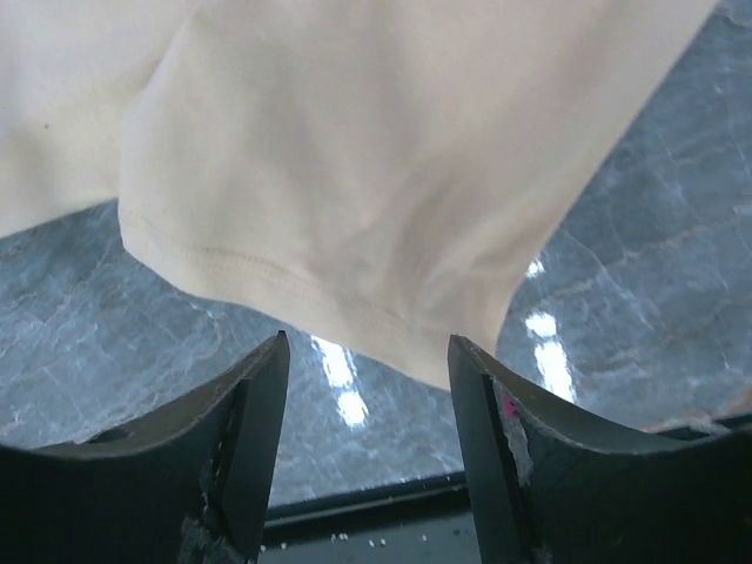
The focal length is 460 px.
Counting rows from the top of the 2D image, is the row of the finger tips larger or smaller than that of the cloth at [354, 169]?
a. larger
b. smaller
a
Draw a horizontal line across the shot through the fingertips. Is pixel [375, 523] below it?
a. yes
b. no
a
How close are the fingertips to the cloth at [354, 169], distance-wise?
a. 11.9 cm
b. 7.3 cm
b
